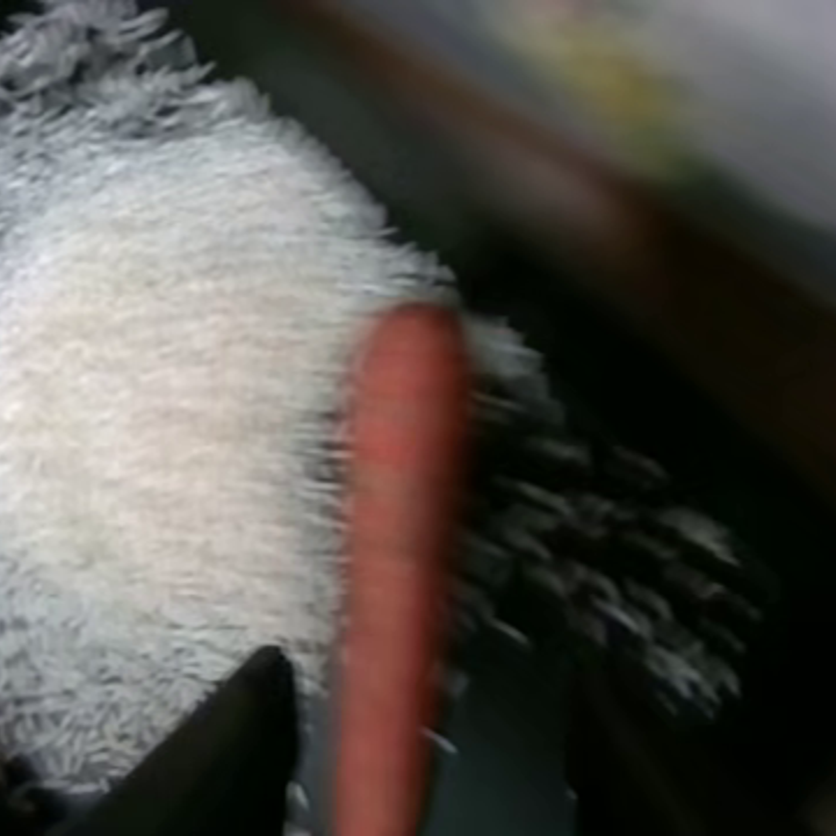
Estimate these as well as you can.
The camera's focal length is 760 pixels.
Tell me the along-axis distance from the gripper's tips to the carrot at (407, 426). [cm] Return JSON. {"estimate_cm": 7.2}
